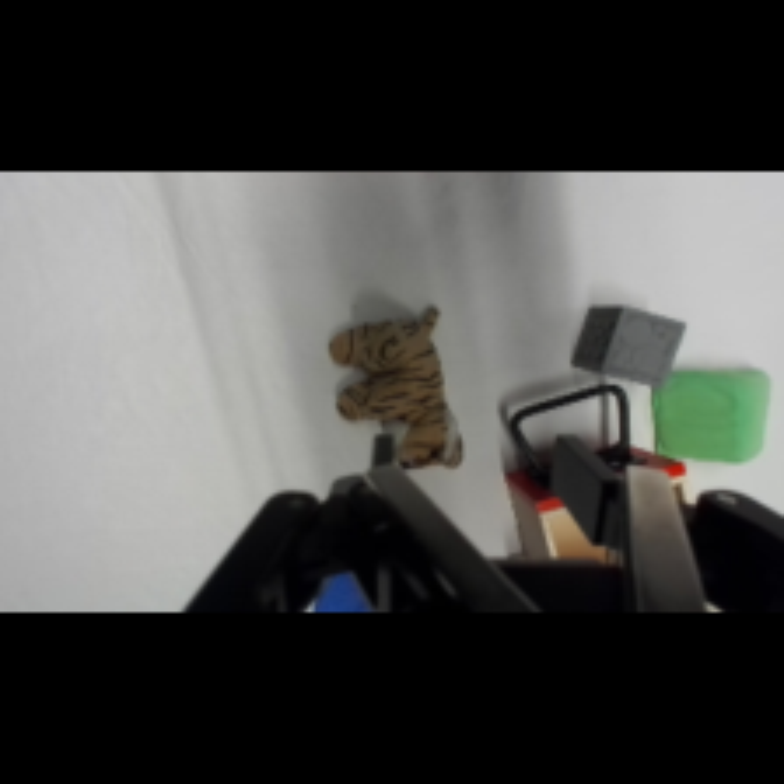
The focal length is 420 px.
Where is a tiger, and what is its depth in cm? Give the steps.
Pixel: (400, 390)
Edges: (336, 404), (443, 386)
Size in pixels = √((443 − 336)² + (404 − 386)²) = 109 px
Physical size ≈ 9.0 cm
Depth = focal length × physical size / size in pixels = 420 × 9.0 / 109 = 34.7 cm
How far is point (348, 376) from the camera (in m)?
0.382
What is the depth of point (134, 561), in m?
0.403
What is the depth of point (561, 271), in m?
0.376
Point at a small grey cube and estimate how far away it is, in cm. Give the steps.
Pixel: (628, 341)
Edges: (618, 376), (637, 309)
Size in pixels = √((637 − 618)² + (376 − 309)²) = 70 px
Physical size ≈ 5.5 cm
Depth = focal length × physical size / size in pixels = 420 × 5.5 / 70 = 33.0 cm
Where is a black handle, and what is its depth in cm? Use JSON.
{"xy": [568, 418], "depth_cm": 39.9}
